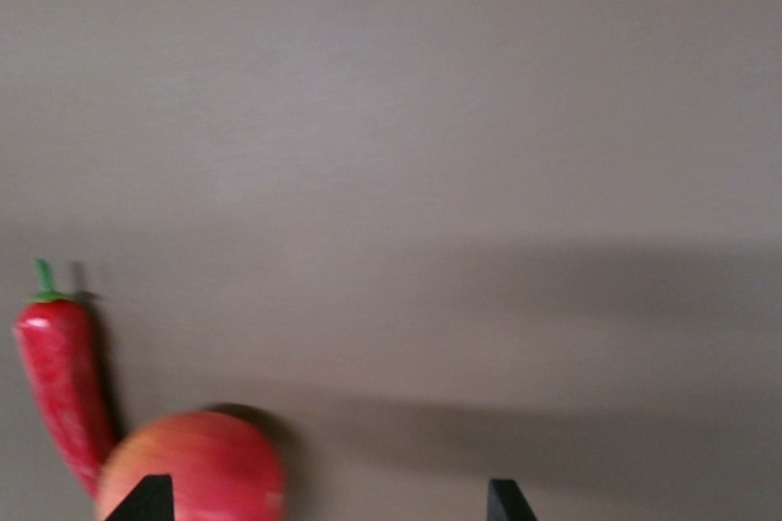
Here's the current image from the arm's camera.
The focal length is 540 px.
Operator: Tell me the actual length of the chili. Give it in m.
Robot: 0.116 metres.
Operator: Which is at a greater distance from the camera, the apple or the chili?
Robot: The chili.
